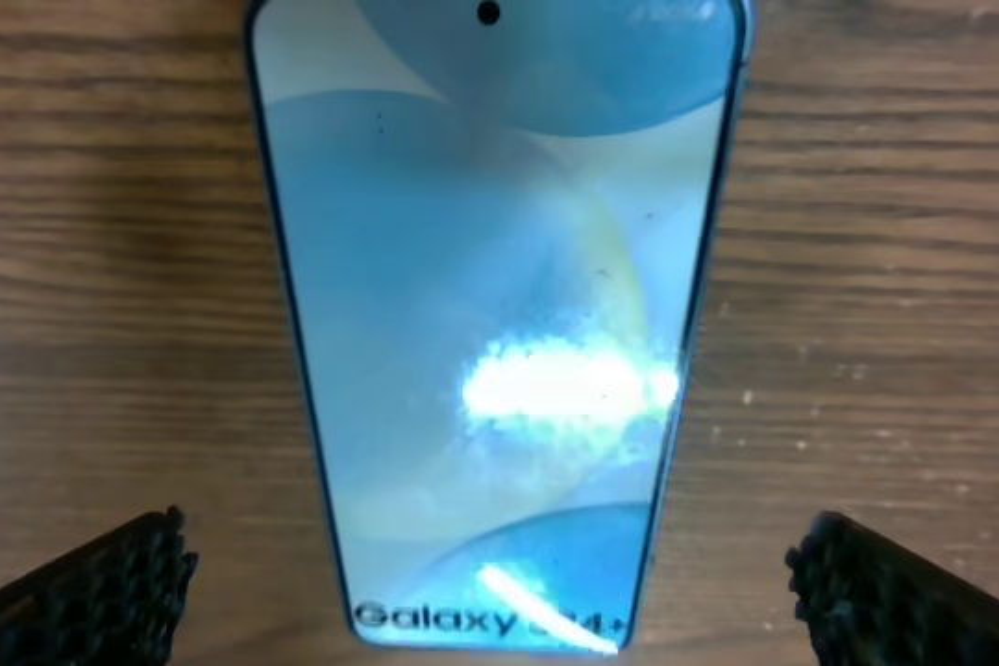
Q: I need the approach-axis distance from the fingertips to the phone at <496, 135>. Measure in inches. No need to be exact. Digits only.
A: 1
